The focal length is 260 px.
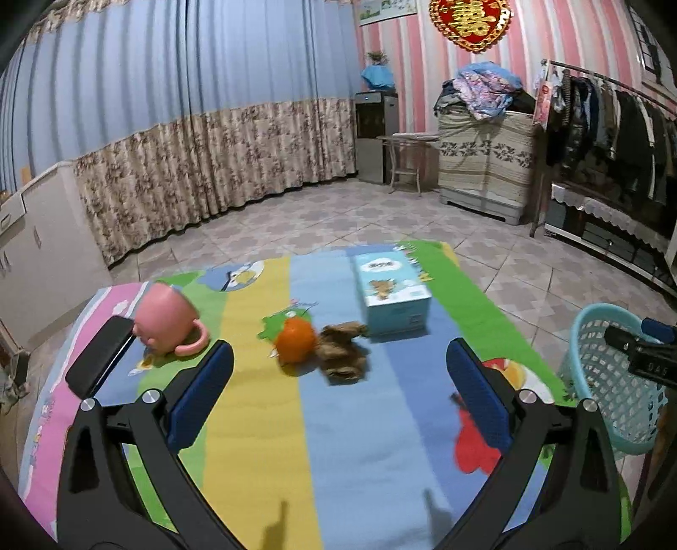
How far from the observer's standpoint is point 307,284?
0.384 metres

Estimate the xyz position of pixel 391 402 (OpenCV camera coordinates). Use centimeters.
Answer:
(4.9, 12.4, 21.7)

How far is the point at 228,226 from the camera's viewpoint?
2.013 m

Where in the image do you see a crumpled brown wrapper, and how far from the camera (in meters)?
(341,354), 0.247 meters

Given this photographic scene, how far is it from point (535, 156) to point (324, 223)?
1751mm

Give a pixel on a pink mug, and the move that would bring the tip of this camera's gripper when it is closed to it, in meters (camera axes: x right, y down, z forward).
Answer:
(167, 317), offset (-0.201, 0.022, 0.126)

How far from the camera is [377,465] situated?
0.542 feet

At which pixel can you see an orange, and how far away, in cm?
(295, 334), 25.1 cm

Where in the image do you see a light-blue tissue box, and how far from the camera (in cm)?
(391, 293), 28.4 cm

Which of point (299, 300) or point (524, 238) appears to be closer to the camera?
point (299, 300)

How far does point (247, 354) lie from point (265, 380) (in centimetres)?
4.4

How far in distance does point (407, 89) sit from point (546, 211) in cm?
186.4

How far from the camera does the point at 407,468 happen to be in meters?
0.159

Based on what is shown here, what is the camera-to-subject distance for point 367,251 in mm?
459

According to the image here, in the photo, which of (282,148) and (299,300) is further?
(282,148)

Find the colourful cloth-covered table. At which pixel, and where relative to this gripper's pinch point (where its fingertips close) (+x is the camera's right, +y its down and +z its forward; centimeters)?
(262, 423), offset (-7.0, 10.7, 7.2)

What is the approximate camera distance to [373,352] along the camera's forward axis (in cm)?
27.0

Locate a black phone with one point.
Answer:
(101,356)

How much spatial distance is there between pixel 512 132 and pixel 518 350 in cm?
187.1

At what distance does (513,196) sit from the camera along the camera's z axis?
1.598 meters

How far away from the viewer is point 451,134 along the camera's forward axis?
1754 mm

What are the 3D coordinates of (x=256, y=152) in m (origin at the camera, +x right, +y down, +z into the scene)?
(-0.778, -1.103, 2.219)

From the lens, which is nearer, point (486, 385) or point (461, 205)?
point (486, 385)
